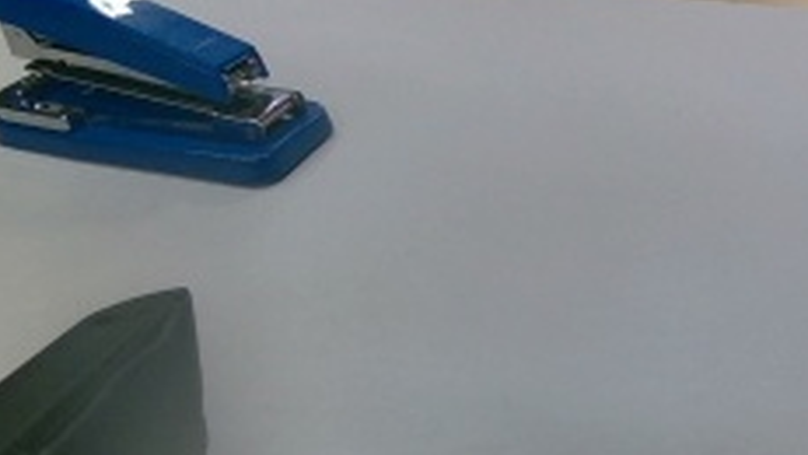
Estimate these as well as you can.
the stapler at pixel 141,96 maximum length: 12 cm
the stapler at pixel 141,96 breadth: 6 cm
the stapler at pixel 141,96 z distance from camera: 28 cm
